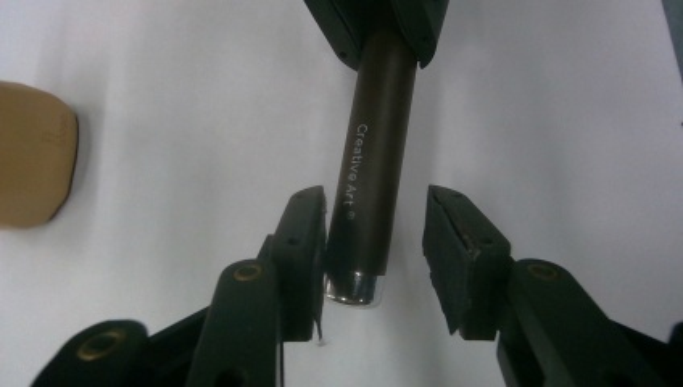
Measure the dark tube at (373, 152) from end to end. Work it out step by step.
True size ~ 8.4 cm
Endpoints: (348, 304), (394, 27)
Size in the image = sqrt((394 - 348)**2 + (304 - 27)**2) = 281 px
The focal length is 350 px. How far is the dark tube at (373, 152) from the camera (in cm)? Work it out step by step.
Depth = focal length * true size / size in the image = 350 * 8.4 / 281 = 10.5 cm
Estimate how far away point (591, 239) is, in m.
0.117
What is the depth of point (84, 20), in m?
0.221
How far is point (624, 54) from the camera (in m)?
0.126
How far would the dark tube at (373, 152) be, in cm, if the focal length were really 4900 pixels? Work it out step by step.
Depth = focal length * true size / size in the image = 4900 * 8.4 / 281 = 146.5 cm
